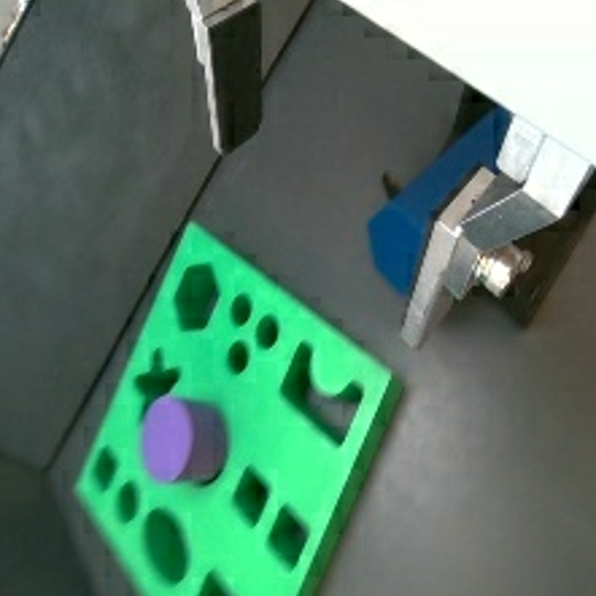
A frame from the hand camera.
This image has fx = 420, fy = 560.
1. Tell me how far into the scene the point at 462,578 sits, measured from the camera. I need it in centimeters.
30.9 cm
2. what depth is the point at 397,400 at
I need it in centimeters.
35.2 cm
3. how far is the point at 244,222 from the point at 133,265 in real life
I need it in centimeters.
13.6 cm
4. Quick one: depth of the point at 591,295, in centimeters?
31.0 cm
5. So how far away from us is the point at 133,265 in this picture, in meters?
0.477 m
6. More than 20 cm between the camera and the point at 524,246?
Yes
